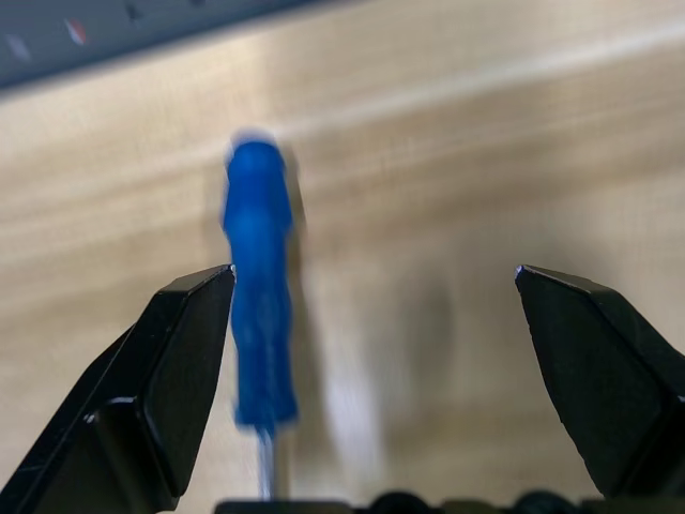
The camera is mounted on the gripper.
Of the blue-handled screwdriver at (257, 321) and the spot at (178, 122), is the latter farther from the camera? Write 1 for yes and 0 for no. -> 1
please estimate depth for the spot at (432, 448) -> 13 centimetres or so.
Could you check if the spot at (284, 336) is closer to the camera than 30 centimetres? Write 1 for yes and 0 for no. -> 1
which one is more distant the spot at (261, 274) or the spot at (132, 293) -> The spot at (132, 293), by depth.
